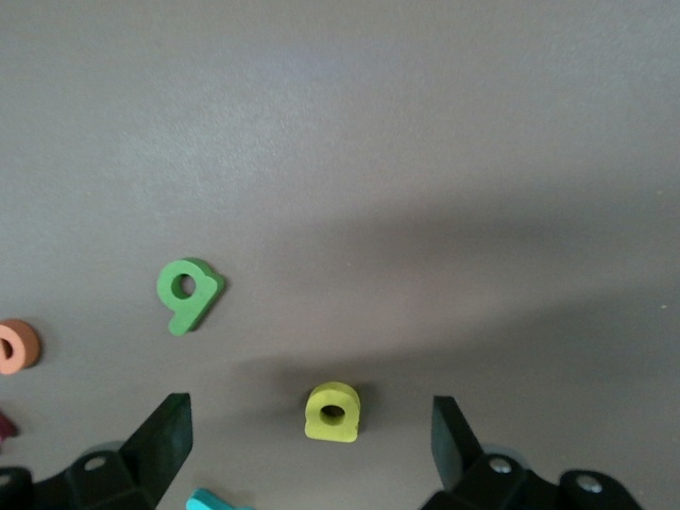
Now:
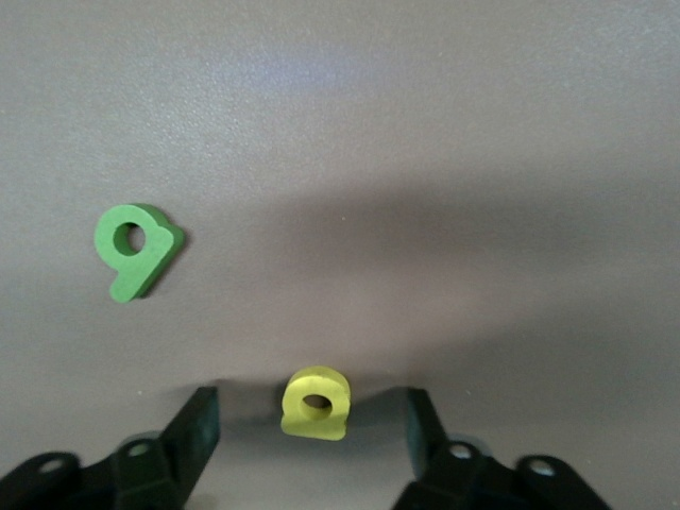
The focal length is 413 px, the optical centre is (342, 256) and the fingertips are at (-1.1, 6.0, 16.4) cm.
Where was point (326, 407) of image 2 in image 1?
[341, 415]
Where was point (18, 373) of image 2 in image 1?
[96, 393]
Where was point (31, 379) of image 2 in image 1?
[106, 398]
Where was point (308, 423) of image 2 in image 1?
[327, 428]
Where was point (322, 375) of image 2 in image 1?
[336, 389]
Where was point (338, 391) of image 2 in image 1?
[349, 402]
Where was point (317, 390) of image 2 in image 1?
[332, 401]
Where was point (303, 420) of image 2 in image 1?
[322, 426]
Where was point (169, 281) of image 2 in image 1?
[213, 316]
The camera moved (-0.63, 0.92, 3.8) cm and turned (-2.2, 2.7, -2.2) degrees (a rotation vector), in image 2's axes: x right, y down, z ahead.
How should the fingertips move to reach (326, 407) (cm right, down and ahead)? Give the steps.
Same point in image 1: (341, 415)
Lens distortion: small
With the camera's turn undone = (341, 415) rotated by (2.2, -2.7, 2.2) degrees = (316, 397)
Parallax in x = 316 - 326 = -10 px
Pixels from centre = 316 - 342 = -26 px
Depth = (focal length × move right - pixels from centre × move ahead) / parallax = (413 × (-0.63) - (-26) × 3.8) / (-10) = (-260.19 - (-98.8)) / (-10) = -161.39 / (-10) = 16.1 cm
Right of the camera = (x - centre x) × depth / focal length = (326 - 342) × 16.1 / 413 = -0.6 cm
Down from the camera = (y - centre y) × depth / focal length = (407 - 256) × 16.1 / 413 = 5.9 cm
Offset = (right, down, depth) - fingertips = (-0.6, 5.9, 16.1) - (-1.1, 6.0, 16.4) = (0.5, -0.1, -0.3) cm
Between the fingers? yes
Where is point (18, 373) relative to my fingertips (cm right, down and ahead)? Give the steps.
Same point in image 1: (96, 393)
Lens distortion: small
With the camera's turn undone = (96, 393) rotated by (2.2, -2.7, 2.2) degrees = (67, 369)
Parallax in x = 67 - 18 = 49 px
Pixels from centre = 67 - 342 = -275 px
Depth = (focal length × move right - pixels from centre × move ahead) / parallax = (413 × (-0.63) - (-275) × 3.8) / 49 = (-260.19 - (-1045)) / 49 = 784.81 / 49 = 16.0 cm
Right of the camera ≈ -12.8 cm
Down from the camera ≈ 4.6 cm
Offset = (right, down, depth) - fingertips = (-12.8, 4.6, 16.0) - (-1.1, 6.0, 16.4) = (-11.7, -1.4, -0.4) cm
Between the fingers? no
